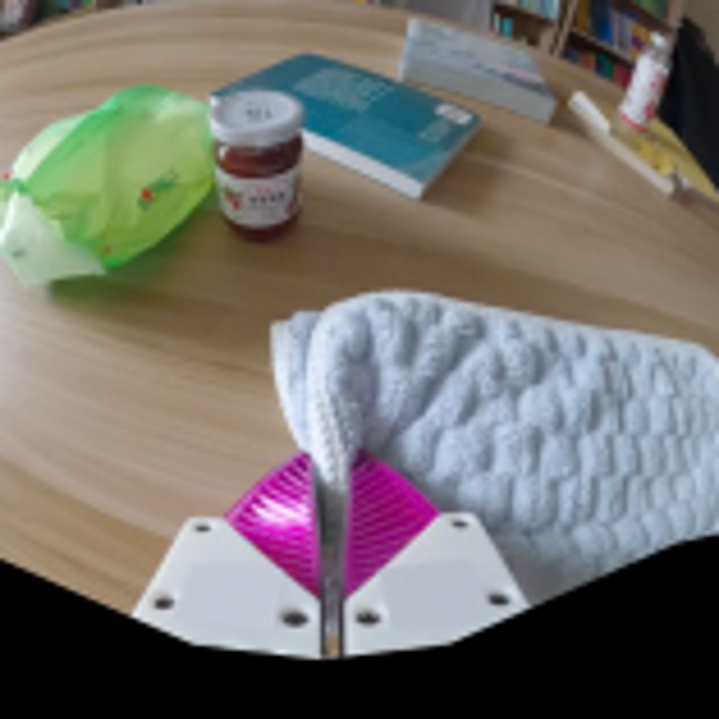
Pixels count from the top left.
Operator: Measure how far pixel (593,139) and pixel (336,20) are from each other. Measure in centimetres. Answer in JSON.
Robot: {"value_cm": 50}
Operator: Measure how far pixel (116,153) and pixel (501,2) are from each other. Measure in centimetres. Answer in JSON.
Robot: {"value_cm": 181}
Operator: Measure how far pixel (483,162) and pixel (496,84) are from each other. Measure in centimetres. Answer in JSON.
Robot: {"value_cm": 16}
Operator: Which one is farther, camera-wise: pixel (501,2) or pixel (593,139)? Answer in JSON.
Robot: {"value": "pixel (501,2)"}
Operator: Which is at a greater distance from the camera, pixel (16,455) or pixel (116,153)? Answer in JSON.
Robot: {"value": "pixel (116,153)"}
Operator: please estimate depth for pixel (496,84)
Measure in centimetres. Answer in JSON.
Robot: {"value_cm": 39}
Operator: Find the depth of pixel (336,20). Measure in centimetres. Answer in JSON.
Robot: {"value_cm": 54}
